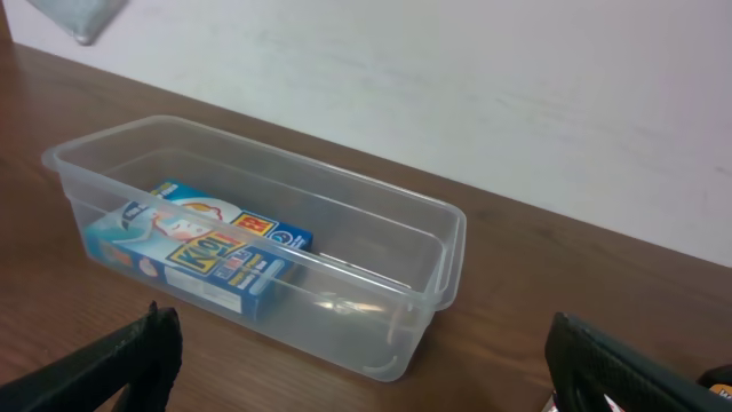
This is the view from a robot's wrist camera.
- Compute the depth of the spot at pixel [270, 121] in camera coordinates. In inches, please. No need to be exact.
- Around 27 in.
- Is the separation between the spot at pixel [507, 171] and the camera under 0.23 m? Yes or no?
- No.
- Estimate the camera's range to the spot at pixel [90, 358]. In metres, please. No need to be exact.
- Around 0.07 m.
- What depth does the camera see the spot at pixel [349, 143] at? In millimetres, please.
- Around 653 mm.
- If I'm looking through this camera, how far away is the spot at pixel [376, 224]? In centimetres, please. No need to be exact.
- Around 35 cm.
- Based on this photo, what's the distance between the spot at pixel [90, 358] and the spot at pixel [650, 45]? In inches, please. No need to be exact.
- Around 23 in.
